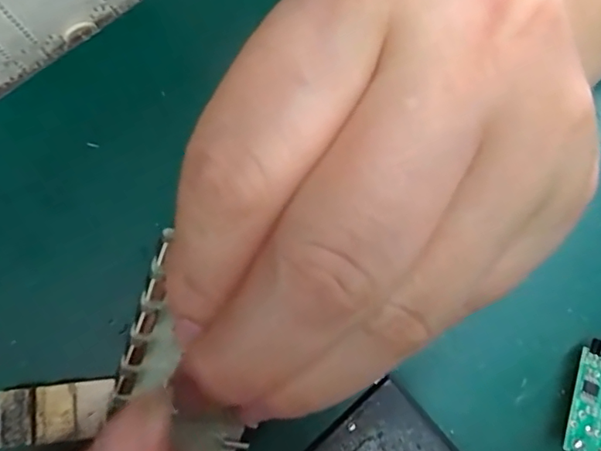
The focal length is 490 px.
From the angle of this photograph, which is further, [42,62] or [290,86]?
[42,62]

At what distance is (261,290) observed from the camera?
76mm

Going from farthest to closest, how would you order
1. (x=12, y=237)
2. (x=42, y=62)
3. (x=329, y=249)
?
1. (x=42, y=62)
2. (x=12, y=237)
3. (x=329, y=249)

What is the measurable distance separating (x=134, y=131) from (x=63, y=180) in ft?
0.10

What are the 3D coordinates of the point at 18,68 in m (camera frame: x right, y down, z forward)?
(-0.126, -0.072, 0.234)

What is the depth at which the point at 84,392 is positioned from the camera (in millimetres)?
174

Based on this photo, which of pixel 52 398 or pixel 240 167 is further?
pixel 52 398

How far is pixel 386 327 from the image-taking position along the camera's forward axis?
8.1 cm

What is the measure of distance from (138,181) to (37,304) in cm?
5.6

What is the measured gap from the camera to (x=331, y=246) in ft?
0.23

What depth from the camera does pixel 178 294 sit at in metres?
0.10

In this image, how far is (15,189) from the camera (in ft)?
0.65

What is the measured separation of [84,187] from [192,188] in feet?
0.43

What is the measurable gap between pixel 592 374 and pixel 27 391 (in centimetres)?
18.5

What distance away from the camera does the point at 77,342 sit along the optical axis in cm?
18.2

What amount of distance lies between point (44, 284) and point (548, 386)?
0.18 m

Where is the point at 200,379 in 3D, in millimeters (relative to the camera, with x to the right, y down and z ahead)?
(-17, 27, 90)

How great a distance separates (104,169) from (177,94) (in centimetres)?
4.0

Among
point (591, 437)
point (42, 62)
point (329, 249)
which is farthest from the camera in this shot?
point (42, 62)

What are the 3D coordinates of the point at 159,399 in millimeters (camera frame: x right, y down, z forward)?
(-23, 29, 88)

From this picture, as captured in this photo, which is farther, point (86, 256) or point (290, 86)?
point (86, 256)

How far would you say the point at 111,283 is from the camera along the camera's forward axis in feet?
0.61

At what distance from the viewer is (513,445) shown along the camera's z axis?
0.523 feet
